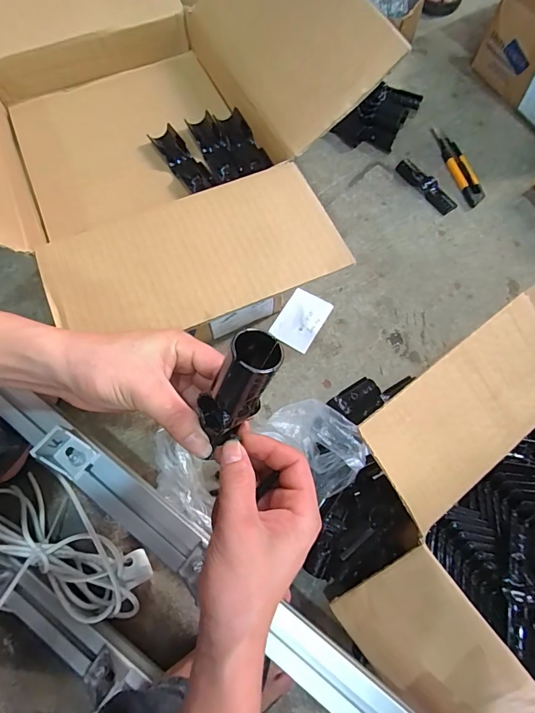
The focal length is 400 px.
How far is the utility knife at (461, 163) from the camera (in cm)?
73.2
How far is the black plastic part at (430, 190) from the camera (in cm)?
71.8
